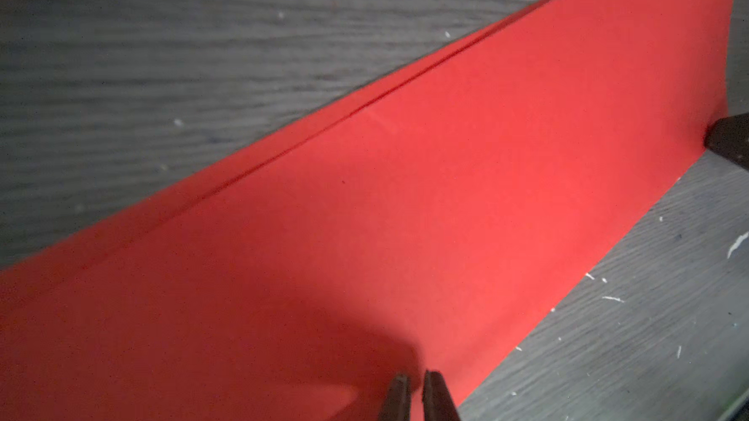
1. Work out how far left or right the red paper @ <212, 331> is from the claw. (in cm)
Left by 4.8 centimeters
